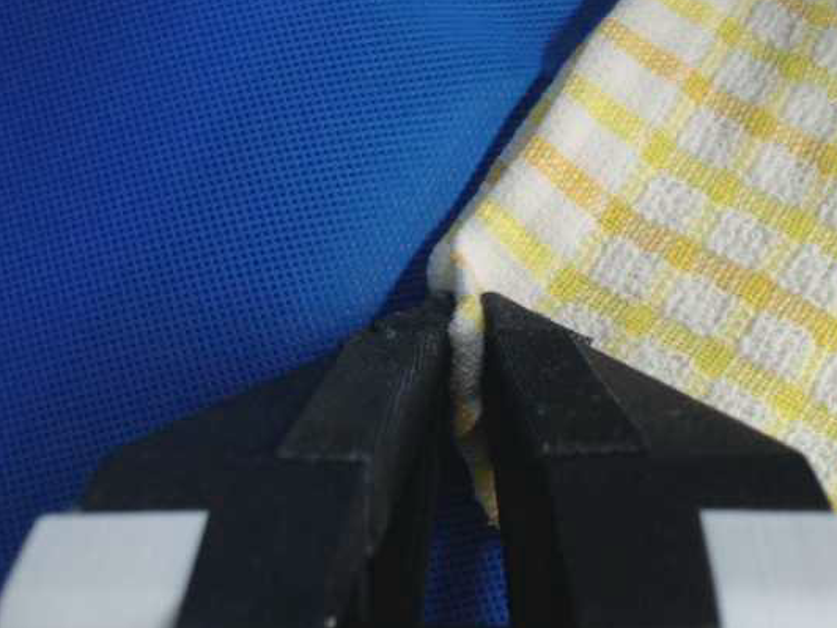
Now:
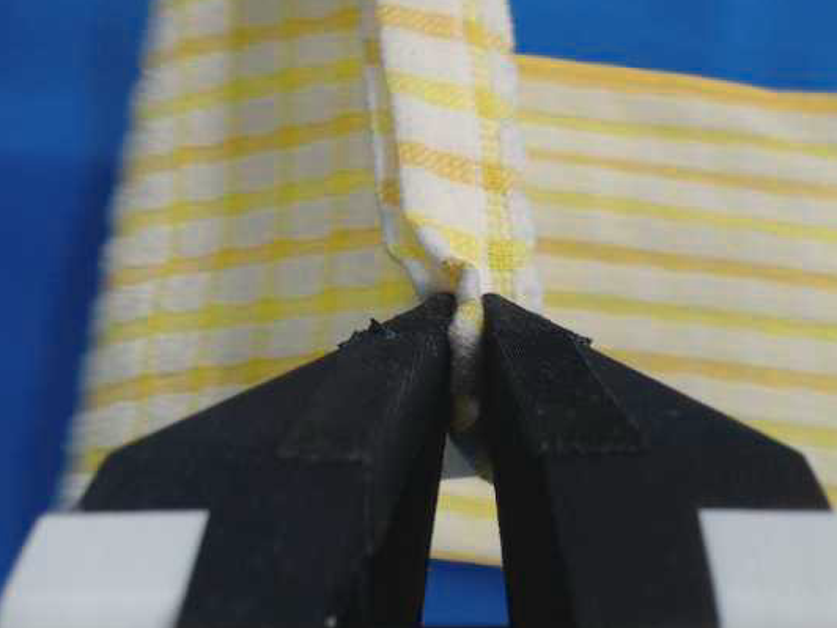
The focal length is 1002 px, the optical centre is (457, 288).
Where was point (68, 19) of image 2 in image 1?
out of view
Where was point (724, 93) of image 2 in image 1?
out of view
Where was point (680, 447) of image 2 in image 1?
on the gripper
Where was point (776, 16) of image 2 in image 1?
out of view
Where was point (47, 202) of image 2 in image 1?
out of view
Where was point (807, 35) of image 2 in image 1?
out of view
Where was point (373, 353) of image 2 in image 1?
on the gripper
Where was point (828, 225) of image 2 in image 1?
out of view
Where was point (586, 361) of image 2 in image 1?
on the gripper
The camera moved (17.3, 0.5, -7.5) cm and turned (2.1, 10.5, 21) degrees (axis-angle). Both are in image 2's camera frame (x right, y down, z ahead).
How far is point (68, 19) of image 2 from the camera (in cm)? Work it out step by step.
Match in image 1: out of view, so can't triangulate
Depth by eye ~ 27.1 cm
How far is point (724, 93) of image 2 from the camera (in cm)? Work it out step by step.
Match in image 1: out of view, so can't triangulate
Depth by eye ~ 27.3 cm
